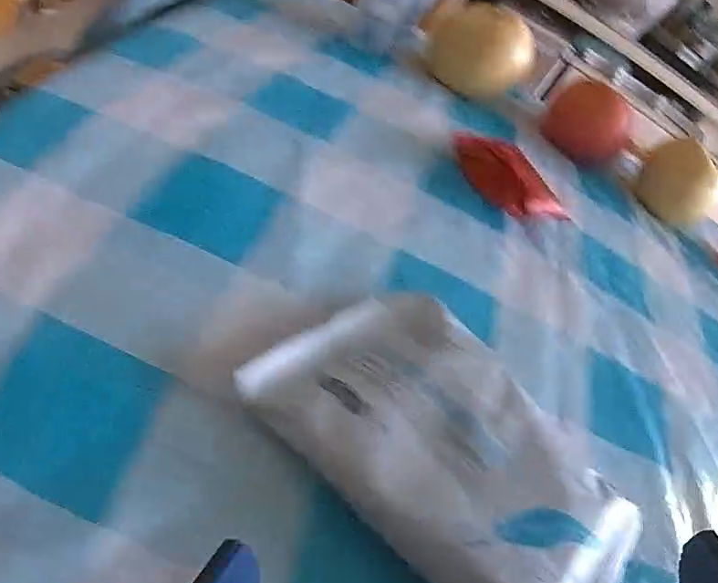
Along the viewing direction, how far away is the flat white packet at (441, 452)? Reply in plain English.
Approximately 17.1cm.
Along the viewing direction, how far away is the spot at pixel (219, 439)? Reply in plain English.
Approximately 16.8cm.
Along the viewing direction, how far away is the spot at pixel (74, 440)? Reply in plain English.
Approximately 15.0cm.
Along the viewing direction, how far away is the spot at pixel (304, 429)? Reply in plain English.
Approximately 16.8cm.
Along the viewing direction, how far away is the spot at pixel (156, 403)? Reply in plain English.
Approximately 16.8cm.
